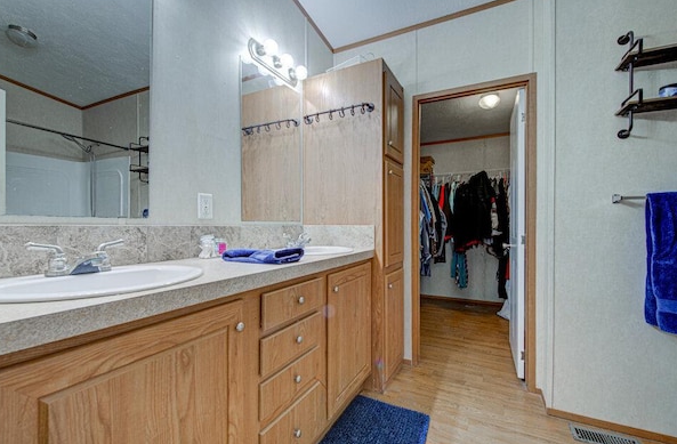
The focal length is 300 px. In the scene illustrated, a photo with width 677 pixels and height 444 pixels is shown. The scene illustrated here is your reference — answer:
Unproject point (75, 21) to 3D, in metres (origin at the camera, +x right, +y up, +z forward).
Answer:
(-0.90, 0.68, 1.03)

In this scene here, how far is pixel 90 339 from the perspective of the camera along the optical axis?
55 centimetres

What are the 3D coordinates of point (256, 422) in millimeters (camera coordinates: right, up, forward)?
(-258, -634, 922)

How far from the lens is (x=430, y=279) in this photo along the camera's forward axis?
4077mm

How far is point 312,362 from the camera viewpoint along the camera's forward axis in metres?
1.21

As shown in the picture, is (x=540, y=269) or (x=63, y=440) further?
(x=540, y=269)

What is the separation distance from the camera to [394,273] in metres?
1.98

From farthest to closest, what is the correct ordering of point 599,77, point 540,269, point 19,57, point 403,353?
point 403,353
point 540,269
point 599,77
point 19,57

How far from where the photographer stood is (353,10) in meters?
2.11

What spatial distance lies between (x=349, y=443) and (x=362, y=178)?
1.40m

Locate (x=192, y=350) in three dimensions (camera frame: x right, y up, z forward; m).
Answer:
(-0.36, -0.32, 0.72)

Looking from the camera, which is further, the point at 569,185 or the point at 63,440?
the point at 569,185

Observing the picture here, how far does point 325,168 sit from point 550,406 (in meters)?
1.88

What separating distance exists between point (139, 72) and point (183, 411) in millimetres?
1217

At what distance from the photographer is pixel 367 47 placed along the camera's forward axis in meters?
2.42

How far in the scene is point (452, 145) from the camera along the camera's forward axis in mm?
3997

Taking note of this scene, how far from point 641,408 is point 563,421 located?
0.34 meters

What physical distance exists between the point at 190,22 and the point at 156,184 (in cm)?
76

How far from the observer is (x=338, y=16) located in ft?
7.11

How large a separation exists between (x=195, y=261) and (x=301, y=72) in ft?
4.83

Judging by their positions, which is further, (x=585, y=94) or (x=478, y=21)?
(x=478, y=21)

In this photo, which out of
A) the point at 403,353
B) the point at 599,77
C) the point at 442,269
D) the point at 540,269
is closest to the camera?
the point at 599,77

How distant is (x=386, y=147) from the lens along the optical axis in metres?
1.85
